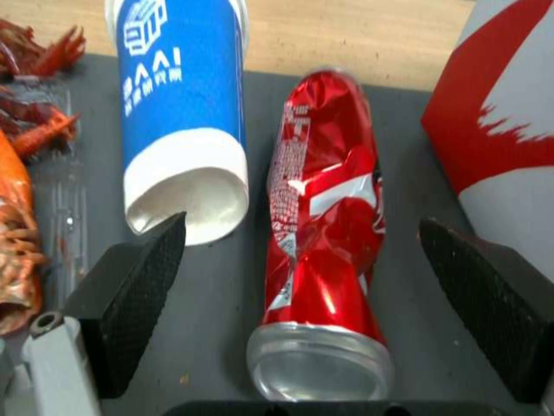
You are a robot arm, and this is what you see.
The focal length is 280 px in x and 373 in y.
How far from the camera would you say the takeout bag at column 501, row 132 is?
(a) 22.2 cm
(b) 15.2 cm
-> b
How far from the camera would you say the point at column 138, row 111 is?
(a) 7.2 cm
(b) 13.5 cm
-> b
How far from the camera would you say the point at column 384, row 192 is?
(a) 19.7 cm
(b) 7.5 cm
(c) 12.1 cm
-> a
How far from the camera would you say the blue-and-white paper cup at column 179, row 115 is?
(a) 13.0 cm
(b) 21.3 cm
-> a
